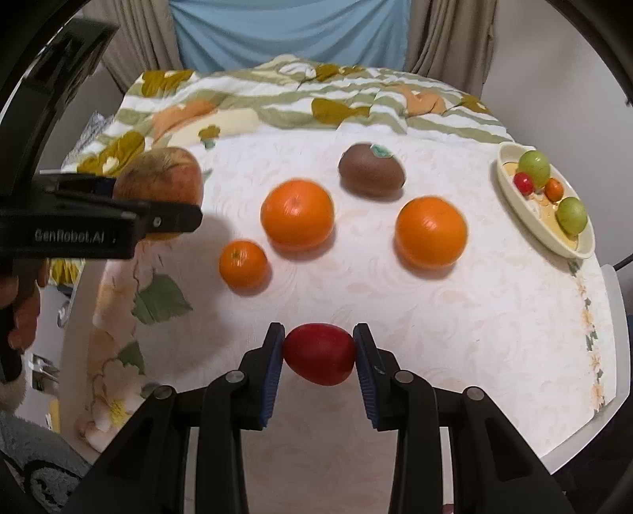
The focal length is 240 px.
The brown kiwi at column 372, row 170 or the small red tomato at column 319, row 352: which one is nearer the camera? the small red tomato
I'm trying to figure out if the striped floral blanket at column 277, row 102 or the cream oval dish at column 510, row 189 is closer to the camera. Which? the cream oval dish
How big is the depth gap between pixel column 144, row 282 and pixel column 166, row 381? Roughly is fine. ~39 millimeters
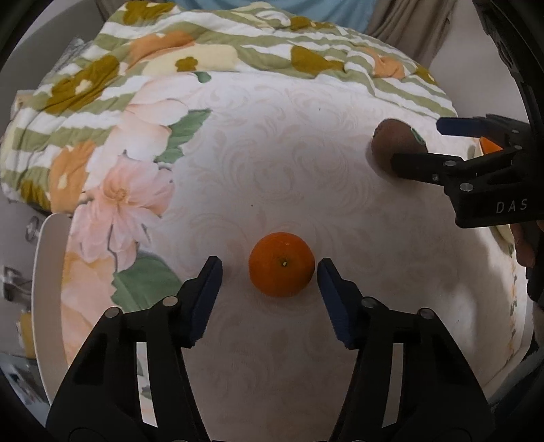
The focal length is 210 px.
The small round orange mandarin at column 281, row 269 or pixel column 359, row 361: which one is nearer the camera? pixel column 359, row 361
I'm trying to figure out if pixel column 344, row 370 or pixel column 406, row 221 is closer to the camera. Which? pixel column 344, row 370
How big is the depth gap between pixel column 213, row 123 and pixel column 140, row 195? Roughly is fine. ~31 millimeters
